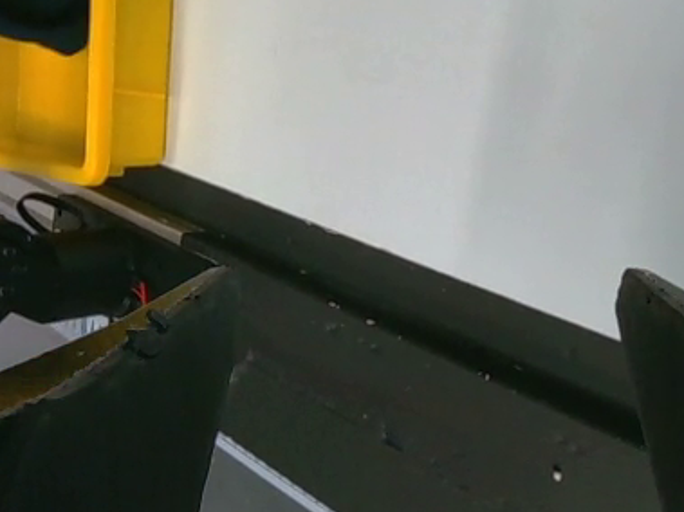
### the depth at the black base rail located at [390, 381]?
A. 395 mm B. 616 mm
A.

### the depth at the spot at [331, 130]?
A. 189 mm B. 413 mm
B.

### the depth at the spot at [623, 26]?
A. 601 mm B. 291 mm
B.

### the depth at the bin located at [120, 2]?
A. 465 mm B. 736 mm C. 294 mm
A.

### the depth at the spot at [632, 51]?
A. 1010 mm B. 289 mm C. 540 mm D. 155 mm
B.

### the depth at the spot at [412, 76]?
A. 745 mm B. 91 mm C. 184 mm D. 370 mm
D.

